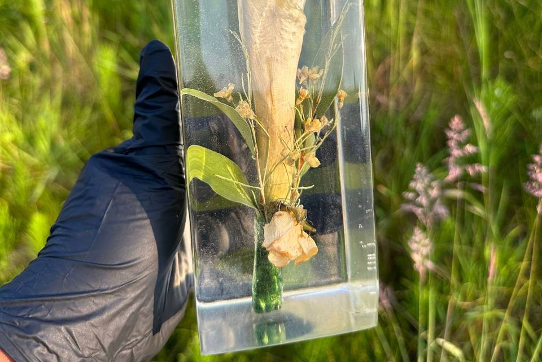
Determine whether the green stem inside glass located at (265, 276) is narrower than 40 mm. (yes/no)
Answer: Yes
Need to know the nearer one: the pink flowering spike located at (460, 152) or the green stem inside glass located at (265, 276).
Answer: Looking at the pink flowering spike located at (460, 152) and the green stem inside glass located at (265, 276), the camera sits closer to the green stem inside glass.
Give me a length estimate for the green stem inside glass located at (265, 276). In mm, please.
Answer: Taking its longest dimension, the green stem inside glass located at (265, 276) measures about 57 mm.
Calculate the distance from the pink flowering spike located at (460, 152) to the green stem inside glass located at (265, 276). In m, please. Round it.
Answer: The direct distance between the pink flowering spike located at (460, 152) and the green stem inside glass located at (265, 276) works out to 0.18 m.
